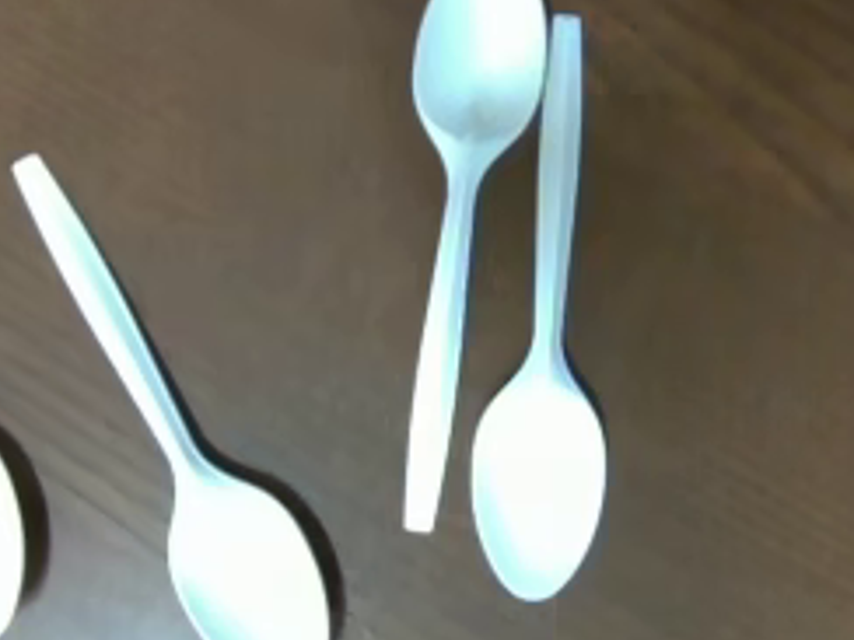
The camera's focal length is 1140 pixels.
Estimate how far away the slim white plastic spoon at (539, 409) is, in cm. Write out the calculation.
True size: about 13.6 cm
Edges: (539, 124), (539, 599)
Apparent size = 599 - 124 = 475 px
Depth = focal length * true size / apparent size = 1140 * 13.6 / 475 = 32.6 cm
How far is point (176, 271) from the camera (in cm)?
32.6
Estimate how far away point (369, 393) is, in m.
0.327
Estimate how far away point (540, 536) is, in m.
0.314
